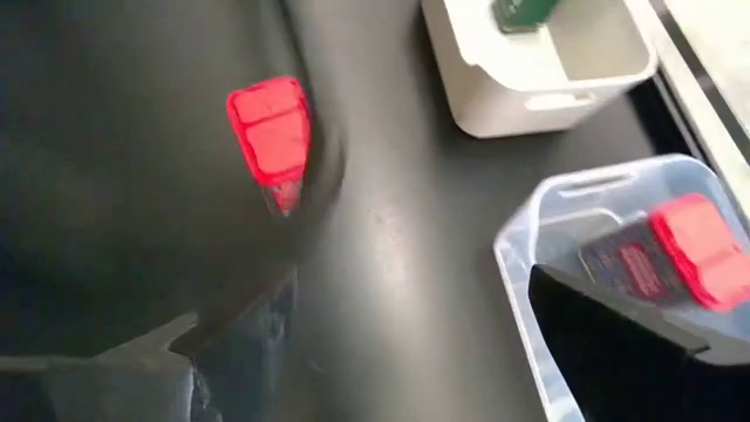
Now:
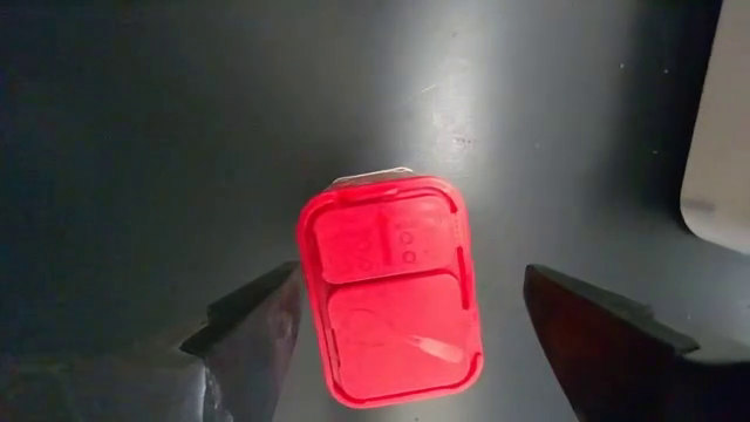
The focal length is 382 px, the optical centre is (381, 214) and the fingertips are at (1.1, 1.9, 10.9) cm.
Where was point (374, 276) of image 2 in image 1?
[267, 116]
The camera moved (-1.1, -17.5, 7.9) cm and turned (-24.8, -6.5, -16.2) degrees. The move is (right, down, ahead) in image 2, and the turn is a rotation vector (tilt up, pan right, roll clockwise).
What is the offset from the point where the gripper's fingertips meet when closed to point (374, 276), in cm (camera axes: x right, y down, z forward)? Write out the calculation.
Same point in image 1: (267, 116)
Lens distortion: small
Corrected for the turn = (267, 116) rotated by (24.8, 6.5, 16.2) degrees = (355, -121)
Disparity in y = -121 - 276 = -397 px
Pixels from centre = -121 - 214 = -335 px
Depth = (focal length × move down - pixels from centre × move ahead) / disparity = (382 × (-17.5) - (-335) × 7.9) / (-397) = (-6685 - (-2646.5)) / (-397) = -4038.5 / (-397) = 10.2 cm
Right of the camera = (x - centre x) × depth / focal length = (374 - 381) × 10.2 / 382 = -0.2 cm
Down from the camera = (y - centre y) × depth / focal length = (276 - 214) × 10.2 / 382 = 1.7 cm
From the fingertips = (right, down, depth) - fingertips = (-0.2, 1.7, 10.2) - (1.1, 1.9, 10.9) = (-1.3, -0.2, -0.7) cm
Between the fingers? yes
